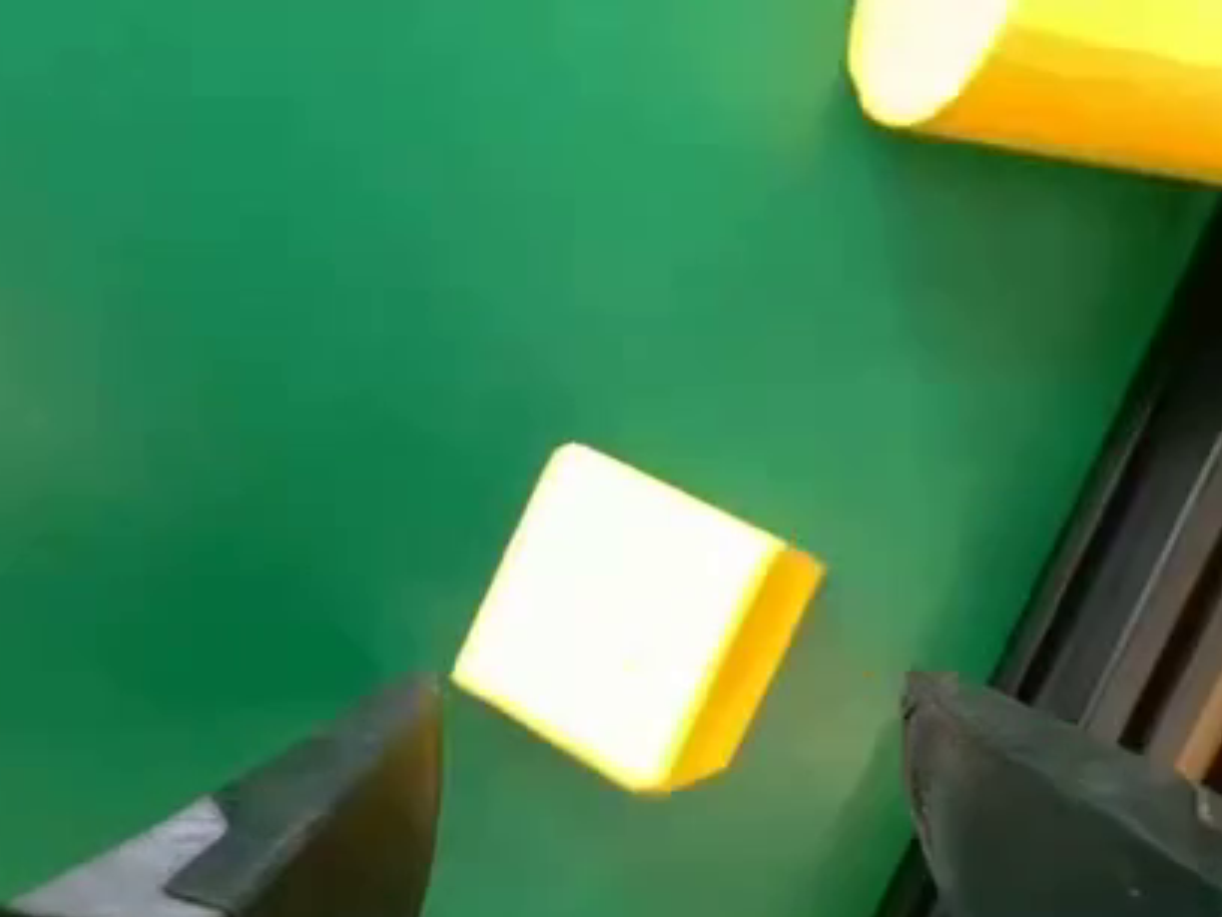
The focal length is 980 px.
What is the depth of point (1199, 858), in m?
0.064
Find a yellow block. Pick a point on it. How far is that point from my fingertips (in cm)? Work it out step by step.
Where the fingertips would meet: at (691, 712), depth ≈ 10.9 cm
Yellow block: at (636, 618), depth ≈ 11.1 cm
Forward = object depth - fingertip depth = 11.1 - 10.9 = 0.2 cm
Right of the fingertips ≈ -0.6 cm
Down from the fingertips ≈ -1.0 cm
Total distance = √(forward² + right² + down²) = √(0.2² + (-0.6)² + (-1.0)²) = 1.2 cm
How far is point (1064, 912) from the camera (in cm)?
7.6
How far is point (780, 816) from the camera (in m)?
0.138
